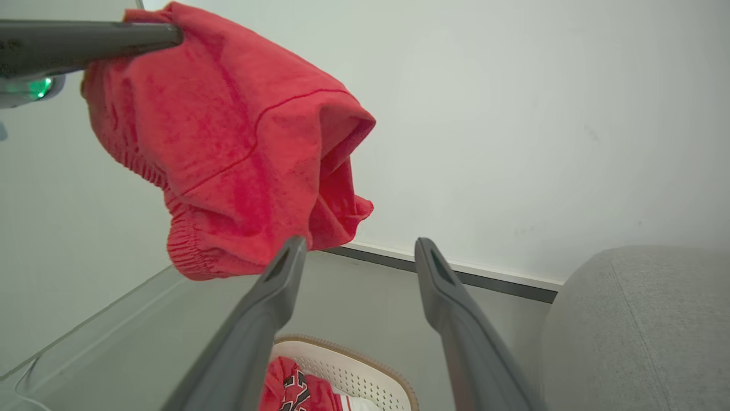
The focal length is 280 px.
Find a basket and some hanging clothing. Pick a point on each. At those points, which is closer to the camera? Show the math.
Basket: at (365, 365), depth: about 47.5 cm
Hanging clothing: at (239, 142), depth: about 15.0 cm
Comparison: 15.0 < 47.5
Closer to the camera: hanging clothing
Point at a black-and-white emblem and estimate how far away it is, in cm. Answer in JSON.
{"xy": [294, 387], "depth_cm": 46.8}
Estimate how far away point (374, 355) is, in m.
0.64
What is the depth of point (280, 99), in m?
0.14
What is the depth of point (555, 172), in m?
0.58
